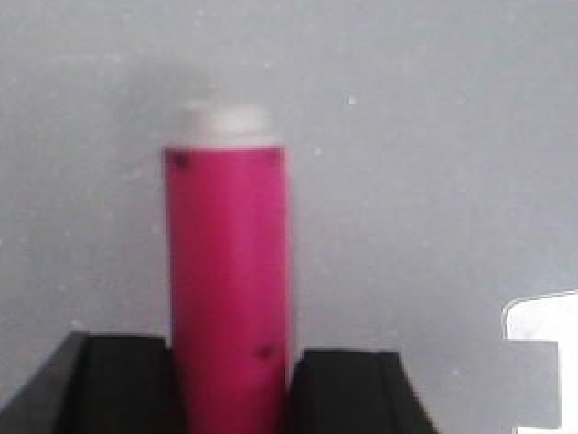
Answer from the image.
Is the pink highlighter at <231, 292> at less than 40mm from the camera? No
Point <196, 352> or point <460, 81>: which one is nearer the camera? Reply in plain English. In the comparison between point <196, 352> and point <460, 81>, the closer to the camera is point <196, 352>.
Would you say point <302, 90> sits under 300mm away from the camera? Yes
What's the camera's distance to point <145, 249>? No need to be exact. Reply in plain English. Point <145, 249> appears at a camera distance of 139mm.
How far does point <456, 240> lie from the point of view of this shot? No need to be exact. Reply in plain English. From the look of it, point <456, 240> is 143mm from the camera.
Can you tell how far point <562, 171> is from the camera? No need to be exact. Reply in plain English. Along the camera's viewing axis, point <562, 171> is 143mm out.
